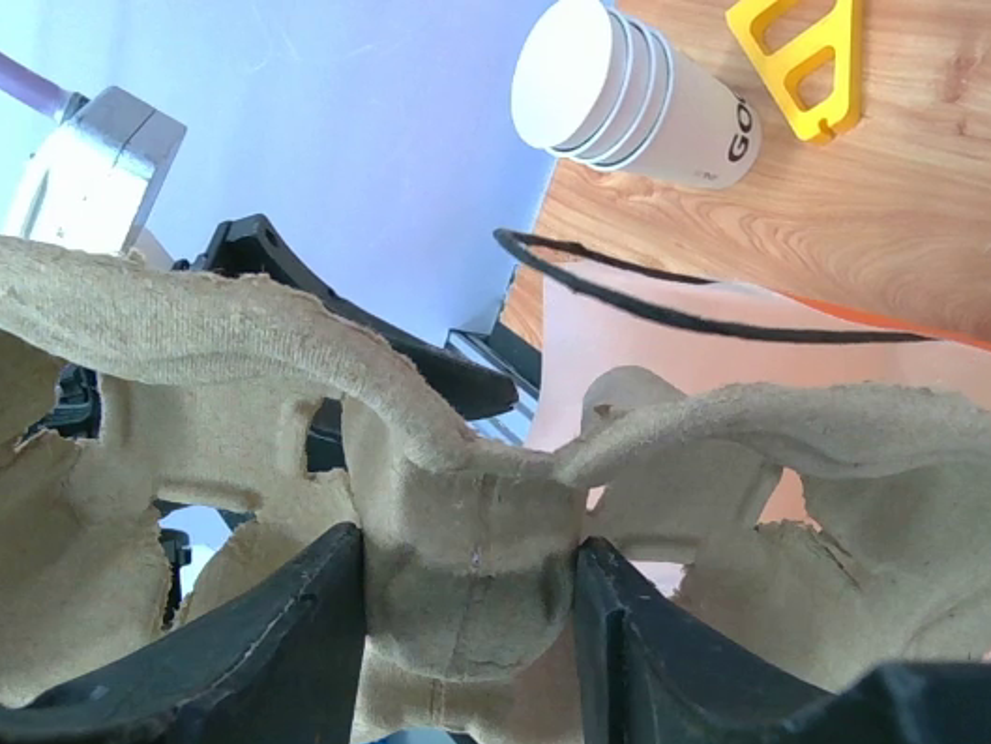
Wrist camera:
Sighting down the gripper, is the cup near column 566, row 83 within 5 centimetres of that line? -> no
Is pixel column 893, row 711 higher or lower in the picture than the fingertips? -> lower
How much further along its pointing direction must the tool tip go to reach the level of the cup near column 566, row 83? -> 380 millimetres
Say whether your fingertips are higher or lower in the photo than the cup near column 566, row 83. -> lower
